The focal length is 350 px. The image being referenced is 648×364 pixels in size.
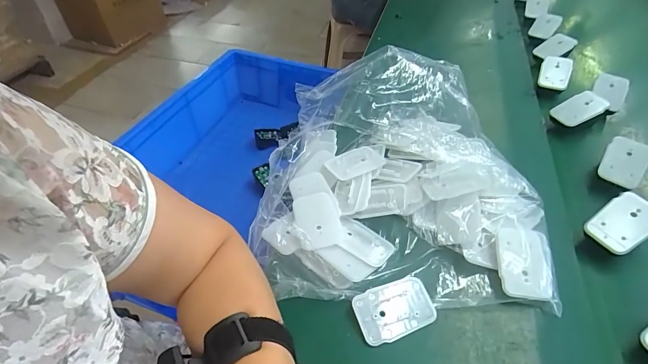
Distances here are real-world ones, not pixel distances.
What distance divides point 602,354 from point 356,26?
1272 mm

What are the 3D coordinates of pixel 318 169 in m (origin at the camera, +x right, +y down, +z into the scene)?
(-0.007, -0.015, 0.424)

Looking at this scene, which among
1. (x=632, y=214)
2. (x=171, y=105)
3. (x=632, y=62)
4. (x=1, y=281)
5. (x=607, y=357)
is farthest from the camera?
(x=632, y=62)

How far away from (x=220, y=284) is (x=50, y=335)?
0.13 m

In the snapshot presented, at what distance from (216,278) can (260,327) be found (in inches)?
2.59

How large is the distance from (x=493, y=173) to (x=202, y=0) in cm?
218.4

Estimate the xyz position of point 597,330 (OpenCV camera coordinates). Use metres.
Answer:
(0.240, 0.130, 0.311)

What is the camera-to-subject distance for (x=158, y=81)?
181.4 cm

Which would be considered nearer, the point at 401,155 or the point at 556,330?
the point at 556,330

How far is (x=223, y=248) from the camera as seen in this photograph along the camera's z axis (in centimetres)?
29.8

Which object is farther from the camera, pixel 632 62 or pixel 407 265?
pixel 632 62

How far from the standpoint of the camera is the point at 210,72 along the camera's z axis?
79.8 centimetres

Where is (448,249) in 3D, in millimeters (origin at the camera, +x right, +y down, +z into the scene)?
(124, 67, 351)

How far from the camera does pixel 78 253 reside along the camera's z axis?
17.6 cm

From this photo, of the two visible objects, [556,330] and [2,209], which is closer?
[2,209]

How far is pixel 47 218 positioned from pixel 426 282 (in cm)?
29.5

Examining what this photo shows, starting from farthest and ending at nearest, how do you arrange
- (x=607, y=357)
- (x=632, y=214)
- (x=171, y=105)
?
(x=171, y=105) → (x=632, y=214) → (x=607, y=357)

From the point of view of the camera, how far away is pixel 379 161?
42.2 centimetres

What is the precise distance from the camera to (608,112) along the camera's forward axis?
1.566 feet

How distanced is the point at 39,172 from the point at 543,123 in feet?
1.86

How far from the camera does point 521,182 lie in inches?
14.93

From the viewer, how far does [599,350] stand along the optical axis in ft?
0.97

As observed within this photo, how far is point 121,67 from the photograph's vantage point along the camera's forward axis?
179.3cm
